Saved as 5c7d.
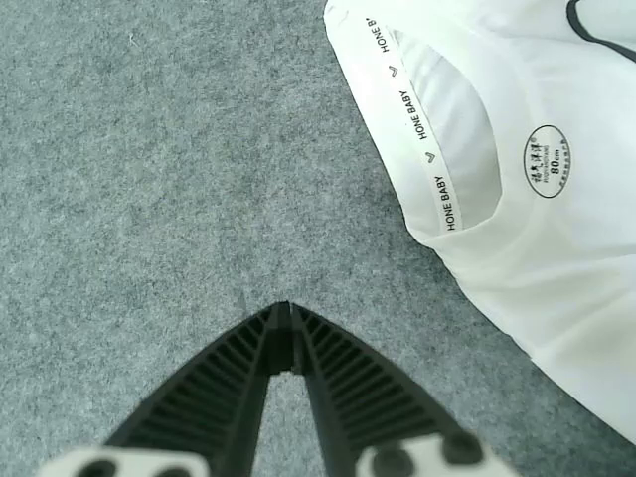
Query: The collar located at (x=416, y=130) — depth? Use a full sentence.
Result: The scene depth at the collar located at (x=416, y=130) is 22.4 cm.
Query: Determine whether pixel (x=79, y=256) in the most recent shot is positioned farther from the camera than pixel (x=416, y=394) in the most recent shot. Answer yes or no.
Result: yes
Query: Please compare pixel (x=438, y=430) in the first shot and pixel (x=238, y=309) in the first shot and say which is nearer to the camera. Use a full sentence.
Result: For pixel (x=438, y=430) in the first shot versus pixel (x=238, y=309) in the first shot, closer to the camera is pixel (x=438, y=430) in the first shot.
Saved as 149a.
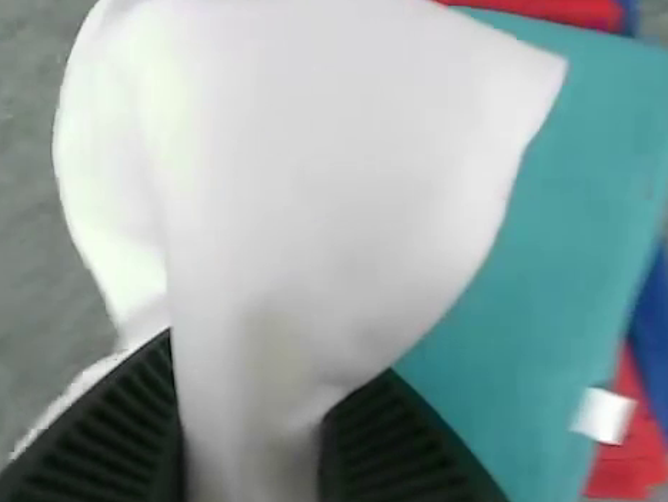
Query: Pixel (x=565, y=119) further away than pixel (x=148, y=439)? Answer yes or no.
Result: yes
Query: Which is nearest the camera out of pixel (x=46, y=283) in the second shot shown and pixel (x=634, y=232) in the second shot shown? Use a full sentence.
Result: Weighing pixel (x=46, y=283) in the second shot shown against pixel (x=634, y=232) in the second shot shown for camera distance, the nearer is pixel (x=634, y=232) in the second shot shown.
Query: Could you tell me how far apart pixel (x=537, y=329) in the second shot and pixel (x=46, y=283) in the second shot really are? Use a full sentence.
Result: The 3D distance between pixel (x=537, y=329) in the second shot and pixel (x=46, y=283) in the second shot comes to 20.9 cm.
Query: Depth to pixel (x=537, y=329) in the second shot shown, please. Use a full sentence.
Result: Relative to the camera, pixel (x=537, y=329) in the second shot shown sits at a depth of 18.6 cm.
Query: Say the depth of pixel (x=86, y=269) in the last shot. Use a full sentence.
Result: The range from the camera to pixel (x=86, y=269) in the last shot is 28.0 cm.
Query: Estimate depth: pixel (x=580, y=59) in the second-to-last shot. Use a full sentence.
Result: Pixel (x=580, y=59) in the second-to-last shot sits 20.8 cm from the camera.
